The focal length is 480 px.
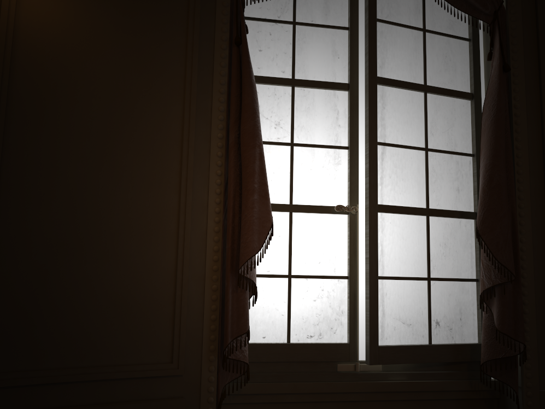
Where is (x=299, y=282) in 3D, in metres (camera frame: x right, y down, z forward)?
(0.13, 0.36, 2.24)

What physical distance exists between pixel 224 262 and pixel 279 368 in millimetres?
567

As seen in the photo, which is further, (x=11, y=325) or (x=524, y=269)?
(x=524, y=269)

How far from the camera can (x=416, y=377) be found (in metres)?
2.20

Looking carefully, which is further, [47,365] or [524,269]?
[524,269]

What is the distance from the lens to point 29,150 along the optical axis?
1.73 meters

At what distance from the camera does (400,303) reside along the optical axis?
86.2 inches

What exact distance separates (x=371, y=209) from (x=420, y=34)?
961 millimetres

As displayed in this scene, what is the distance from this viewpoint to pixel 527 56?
2255mm

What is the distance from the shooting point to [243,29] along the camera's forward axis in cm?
207

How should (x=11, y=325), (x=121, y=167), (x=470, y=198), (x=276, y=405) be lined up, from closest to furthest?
(x=11, y=325) < (x=121, y=167) < (x=276, y=405) < (x=470, y=198)

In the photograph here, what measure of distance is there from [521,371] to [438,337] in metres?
0.37

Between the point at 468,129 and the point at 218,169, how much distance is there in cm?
132

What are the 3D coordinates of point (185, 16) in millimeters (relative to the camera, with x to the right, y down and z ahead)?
(-358, -776, 2059)

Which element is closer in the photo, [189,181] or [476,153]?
[189,181]

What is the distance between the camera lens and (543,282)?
2072 millimetres

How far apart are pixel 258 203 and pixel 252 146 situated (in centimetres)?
22

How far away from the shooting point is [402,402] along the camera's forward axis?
7.21 feet

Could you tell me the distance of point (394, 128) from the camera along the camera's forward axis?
2.33m

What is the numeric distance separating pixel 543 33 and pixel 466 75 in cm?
39

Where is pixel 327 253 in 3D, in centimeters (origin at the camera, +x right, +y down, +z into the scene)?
(26, 23, 227)

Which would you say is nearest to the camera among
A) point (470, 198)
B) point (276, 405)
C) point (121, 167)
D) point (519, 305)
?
point (121, 167)

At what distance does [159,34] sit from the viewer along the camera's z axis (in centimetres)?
200
